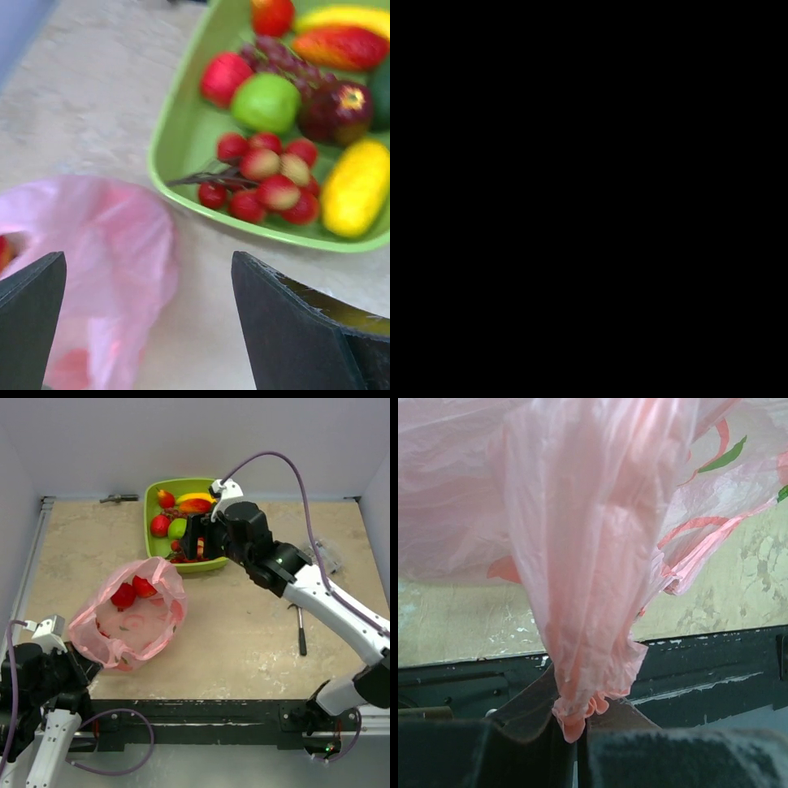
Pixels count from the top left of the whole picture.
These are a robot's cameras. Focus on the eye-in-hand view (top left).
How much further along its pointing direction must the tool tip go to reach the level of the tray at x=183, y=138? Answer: 303 millimetres
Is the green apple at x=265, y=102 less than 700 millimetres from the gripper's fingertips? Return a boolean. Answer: True
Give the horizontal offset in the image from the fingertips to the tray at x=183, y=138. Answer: Right: 44 millimetres
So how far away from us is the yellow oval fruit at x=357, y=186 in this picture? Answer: 360 millimetres
